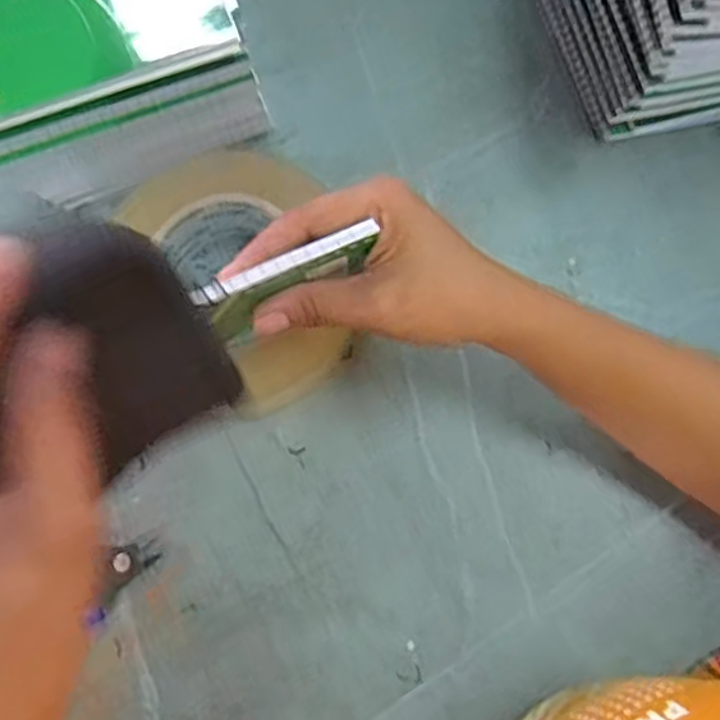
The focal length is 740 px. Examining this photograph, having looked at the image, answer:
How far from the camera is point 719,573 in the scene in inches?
15.17

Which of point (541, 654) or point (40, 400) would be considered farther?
point (541, 654)

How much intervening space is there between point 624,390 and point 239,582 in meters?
0.21

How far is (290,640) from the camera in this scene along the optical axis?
0.38 meters

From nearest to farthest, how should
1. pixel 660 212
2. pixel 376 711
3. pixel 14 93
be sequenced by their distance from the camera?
pixel 14 93, pixel 376 711, pixel 660 212

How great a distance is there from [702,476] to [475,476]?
0.11 meters

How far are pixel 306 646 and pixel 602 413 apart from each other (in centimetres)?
18.1

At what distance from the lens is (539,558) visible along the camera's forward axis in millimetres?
388

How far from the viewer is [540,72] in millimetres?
437

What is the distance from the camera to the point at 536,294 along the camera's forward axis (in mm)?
319

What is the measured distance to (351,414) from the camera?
40.0cm

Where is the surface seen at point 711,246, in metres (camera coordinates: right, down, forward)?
(0.204, -0.067, 0.420)

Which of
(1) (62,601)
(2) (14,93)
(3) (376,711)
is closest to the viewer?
(1) (62,601)

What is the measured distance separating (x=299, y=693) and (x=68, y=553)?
0.675 ft

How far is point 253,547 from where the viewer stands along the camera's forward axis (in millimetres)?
387

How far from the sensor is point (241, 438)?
0.39 metres

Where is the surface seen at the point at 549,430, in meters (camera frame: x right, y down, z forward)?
(0.100, 0.036, 0.397)

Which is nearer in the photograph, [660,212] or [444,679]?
[444,679]

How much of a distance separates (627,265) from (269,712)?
295 millimetres

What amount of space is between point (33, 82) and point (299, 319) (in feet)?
0.54

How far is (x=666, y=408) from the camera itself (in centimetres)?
32.9

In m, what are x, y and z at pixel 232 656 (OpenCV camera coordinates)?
(-0.061, 0.140, 0.379)

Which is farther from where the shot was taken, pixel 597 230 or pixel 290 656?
pixel 597 230
